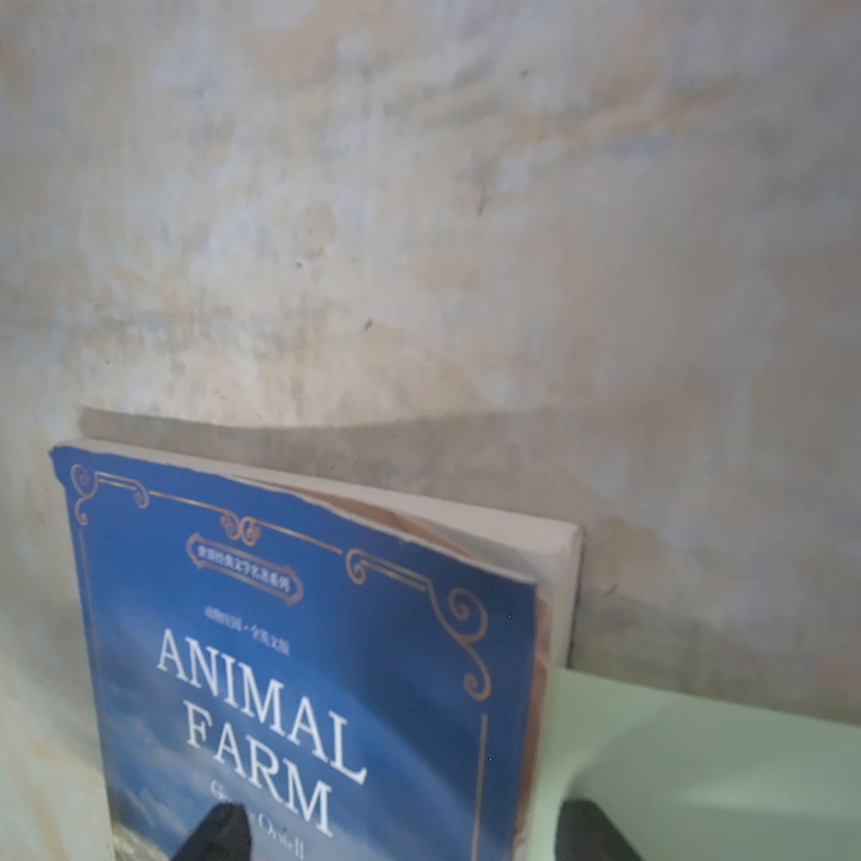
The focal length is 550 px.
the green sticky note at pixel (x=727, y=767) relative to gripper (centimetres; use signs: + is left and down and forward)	-5.5, -0.7, +0.2
